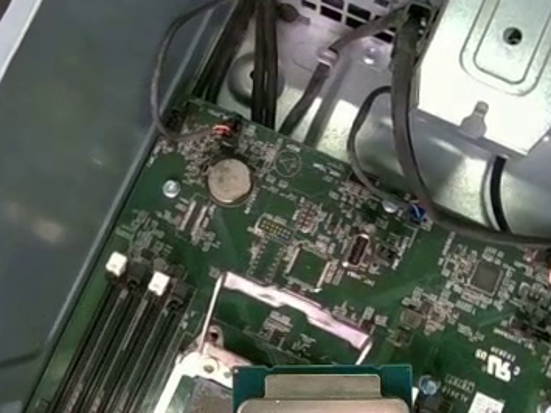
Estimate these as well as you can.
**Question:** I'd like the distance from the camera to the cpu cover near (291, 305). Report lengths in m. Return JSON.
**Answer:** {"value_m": 0.275}

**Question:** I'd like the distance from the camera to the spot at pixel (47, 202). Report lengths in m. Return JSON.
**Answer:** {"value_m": 0.213}

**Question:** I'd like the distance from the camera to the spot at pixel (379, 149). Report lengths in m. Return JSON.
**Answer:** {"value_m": 0.294}

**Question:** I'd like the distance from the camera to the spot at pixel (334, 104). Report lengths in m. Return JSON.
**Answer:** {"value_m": 0.300}

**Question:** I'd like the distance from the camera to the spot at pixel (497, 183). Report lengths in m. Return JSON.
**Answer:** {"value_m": 0.281}

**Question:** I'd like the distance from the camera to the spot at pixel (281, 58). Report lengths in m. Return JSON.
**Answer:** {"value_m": 0.306}

